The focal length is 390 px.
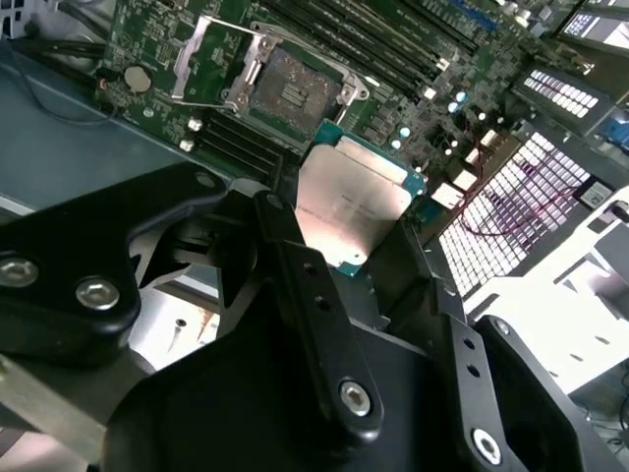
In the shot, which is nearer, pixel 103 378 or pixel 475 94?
pixel 103 378

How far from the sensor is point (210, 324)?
490 mm

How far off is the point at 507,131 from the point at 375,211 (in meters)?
0.22

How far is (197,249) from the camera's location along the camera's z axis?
0.339 ft

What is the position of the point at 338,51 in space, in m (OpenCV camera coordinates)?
(0.019, -0.137, 0.291)

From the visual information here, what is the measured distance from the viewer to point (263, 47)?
0.940 ft

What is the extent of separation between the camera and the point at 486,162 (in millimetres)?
317

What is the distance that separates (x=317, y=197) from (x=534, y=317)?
43.3cm

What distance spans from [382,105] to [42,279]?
28.7 cm

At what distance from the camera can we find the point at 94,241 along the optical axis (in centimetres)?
7.2

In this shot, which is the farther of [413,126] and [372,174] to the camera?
[413,126]

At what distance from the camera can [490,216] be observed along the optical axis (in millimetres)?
284

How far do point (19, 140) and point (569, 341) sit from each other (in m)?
0.60

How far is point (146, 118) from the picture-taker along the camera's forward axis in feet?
1.08

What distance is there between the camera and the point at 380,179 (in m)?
0.14

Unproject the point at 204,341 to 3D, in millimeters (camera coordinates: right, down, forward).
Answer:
(-138, 138, 497)

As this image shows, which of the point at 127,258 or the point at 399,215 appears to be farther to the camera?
the point at 399,215

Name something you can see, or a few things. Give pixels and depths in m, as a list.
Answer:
- cpu (353,211): 0.147 m
